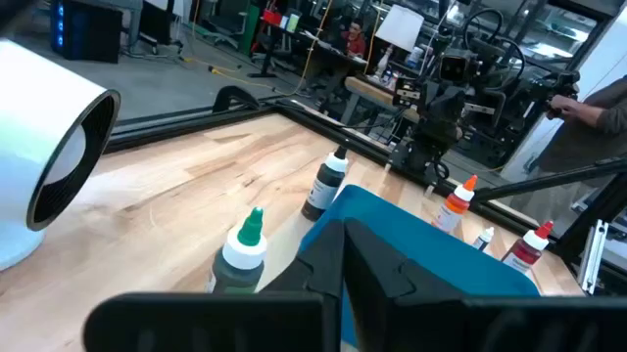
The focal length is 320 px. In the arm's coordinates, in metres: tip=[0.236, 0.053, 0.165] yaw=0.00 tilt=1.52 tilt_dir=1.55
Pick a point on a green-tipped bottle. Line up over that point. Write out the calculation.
Green-tipped bottle: pixel (238, 262)
Where the gripper would land: below the image
Offset right in the image ~ -0.029 m
Offset up in the image ~ 0.074 m
Image right, in the arm's axes = (cos(yaw), sin(yaw)) = (cos(0.00), sin(0.00)) = (1.000, 0.000)
Image up, in the arm's axes = (-sin(yaw), cos(yaw)) = (0.000, 1.000)
Move = offset right * image right + offset up * image up = -0.029 * (1.000, 0.000) + 0.074 * (0.000, 1.000) = (-0.029, 0.074) m
Goal = tip + move = (0.236, 0.053) + (-0.029, 0.074) = (0.207, 0.127) m
Distance to move = sqrt((-0.029)**2 + 0.074**2) = 0.079 m
Lined up before moving (within 0.02 m)? 0.079 >= 0.02, so no
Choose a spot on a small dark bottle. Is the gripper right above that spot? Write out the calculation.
Small dark bottle: pixel (331, 172)
Where the gripper would land: below the image
Offset right in the image ~ 0.044 m
Offset up in the image ~ 0.286 m
Image right, in the arm's axes = (cos(yaw), sin(yaw)) = (cos(0.00), sin(0.00)) = (1.000, 0.000)
Image up, in the arm's axes = (-sin(yaw), cos(yaw)) = (0.000, 1.000)
Move = offset right * image right + offset up * image up = 0.044 * (1.000, 0.000) + 0.286 * (0.000, 1.000) = (0.044, 0.286) m
Goal = tip + move = (0.236, 0.053) + (0.044, 0.286) = (0.280, 0.339) m
Distance to move = sqrt(0.044**2 + 0.286**2) = 0.289 m
Lined up (within 0.02 m)? 0.289 >= 0.02, so no
